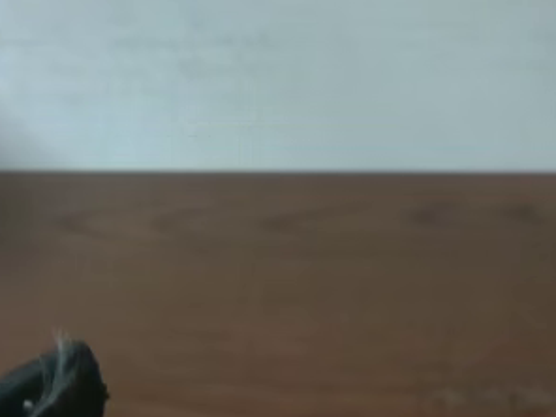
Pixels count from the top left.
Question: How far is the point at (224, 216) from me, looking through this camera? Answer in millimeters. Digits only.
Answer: 593

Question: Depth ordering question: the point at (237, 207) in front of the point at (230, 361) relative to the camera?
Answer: no

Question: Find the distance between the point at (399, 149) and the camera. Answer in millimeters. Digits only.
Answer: 629

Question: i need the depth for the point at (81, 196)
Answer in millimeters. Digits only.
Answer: 663

